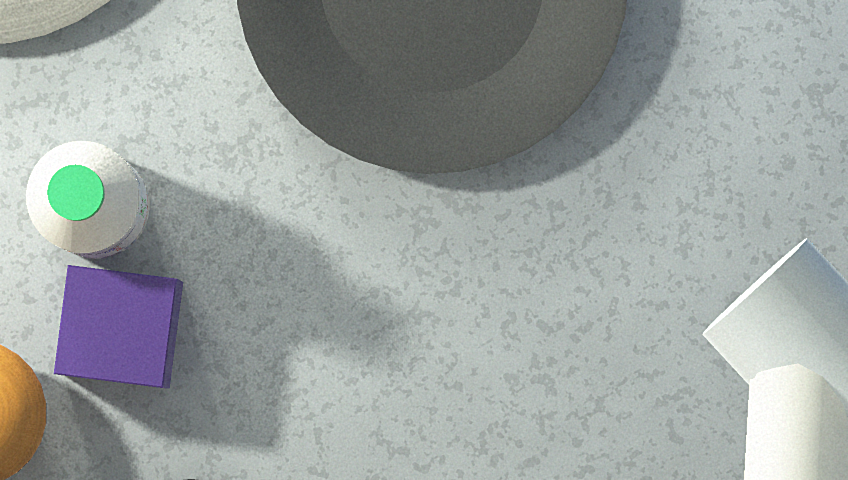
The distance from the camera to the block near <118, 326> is 7 ft.
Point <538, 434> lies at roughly 7 ft from the camera.
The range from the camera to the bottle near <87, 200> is 7 ft.
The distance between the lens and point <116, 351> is 7 ft.
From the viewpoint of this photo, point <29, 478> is 7 ft away.
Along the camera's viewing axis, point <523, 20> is 7 ft out.
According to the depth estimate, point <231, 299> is 7 ft from the camera.
